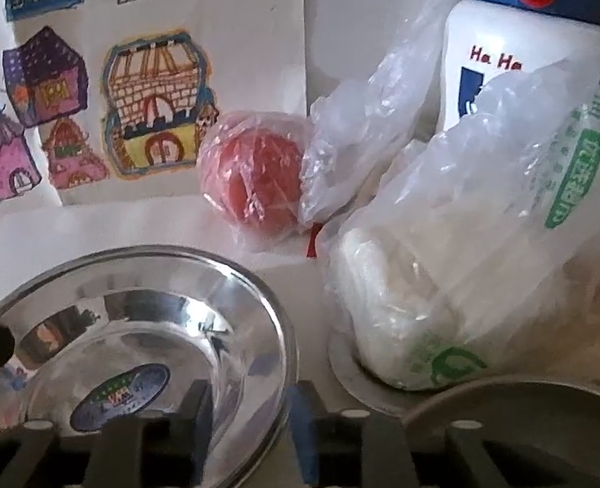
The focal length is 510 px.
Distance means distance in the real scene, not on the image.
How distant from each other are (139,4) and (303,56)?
0.114 m

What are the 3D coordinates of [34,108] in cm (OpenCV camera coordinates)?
(-19.0, -10.1, 32.3)

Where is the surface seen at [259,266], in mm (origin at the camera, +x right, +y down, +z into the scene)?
(-24, 13, 296)

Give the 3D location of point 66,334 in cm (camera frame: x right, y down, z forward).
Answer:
(-12.0, 4.6, 23.8)

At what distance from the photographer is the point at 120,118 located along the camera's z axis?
1.104ft

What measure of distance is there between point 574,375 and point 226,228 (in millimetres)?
227

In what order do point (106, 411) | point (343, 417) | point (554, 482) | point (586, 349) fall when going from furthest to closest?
point (106, 411) → point (586, 349) → point (343, 417) → point (554, 482)

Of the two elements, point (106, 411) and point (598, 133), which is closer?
point (598, 133)

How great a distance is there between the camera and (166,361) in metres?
0.230

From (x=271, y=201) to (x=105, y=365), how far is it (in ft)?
0.411

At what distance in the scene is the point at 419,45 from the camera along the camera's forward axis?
0.273 meters

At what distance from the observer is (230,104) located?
337mm

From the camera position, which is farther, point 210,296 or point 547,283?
point 210,296

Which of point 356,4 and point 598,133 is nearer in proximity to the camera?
point 598,133

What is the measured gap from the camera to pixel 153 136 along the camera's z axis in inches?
13.51

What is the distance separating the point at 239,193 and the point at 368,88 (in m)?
0.098

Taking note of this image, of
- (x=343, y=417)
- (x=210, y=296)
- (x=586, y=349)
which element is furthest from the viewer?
(x=210, y=296)

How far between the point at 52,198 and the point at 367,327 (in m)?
0.288

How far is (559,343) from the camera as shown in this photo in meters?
0.174

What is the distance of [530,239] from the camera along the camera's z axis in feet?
0.537

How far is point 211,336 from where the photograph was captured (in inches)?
9.17

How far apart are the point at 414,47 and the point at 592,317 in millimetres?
180

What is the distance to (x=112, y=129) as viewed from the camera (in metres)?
0.339
